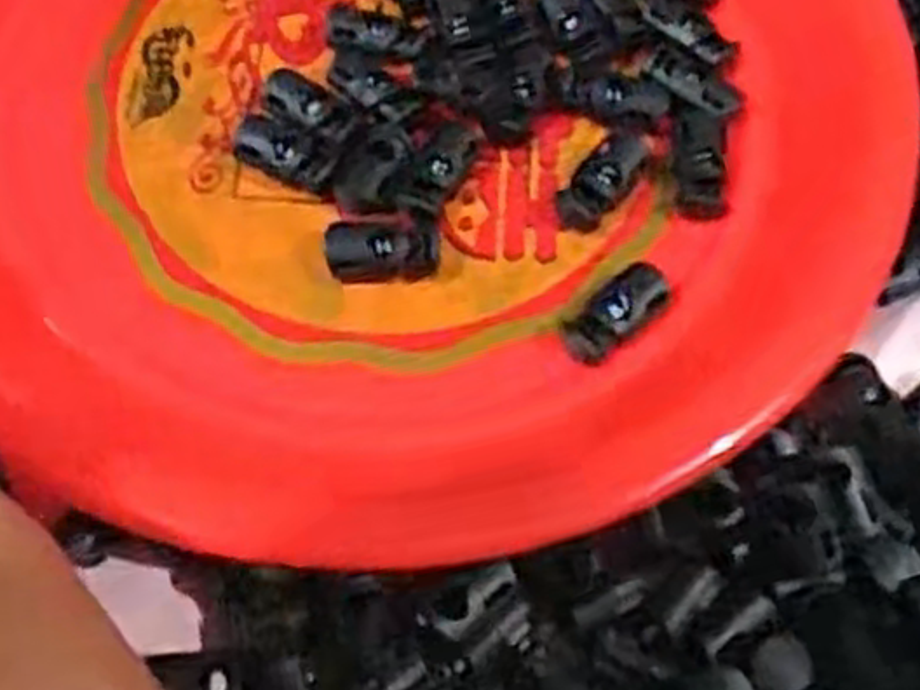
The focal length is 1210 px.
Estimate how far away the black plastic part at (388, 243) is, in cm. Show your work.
Edge pixels: (324, 258), (441, 243)
Actual span ~ 2.8 cm
Apparent span = sqrt((441 - 324)**2 + (258 - 243)**2) = 118 px
Depth = focal length * actual span / apparent span = 1210 * 2.8 / 118 = 28.7 cm
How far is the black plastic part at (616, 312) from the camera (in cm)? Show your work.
Edge pixels: (566, 349), (664, 276)
Actual span ~ 2.8 cm
Apparent span = sqrt((664 - 566)**2 + (349 - 276)**2) = 122 px
Depth = focal length * actual span / apparent span = 1210 * 2.8 / 122 = 27.8 cm
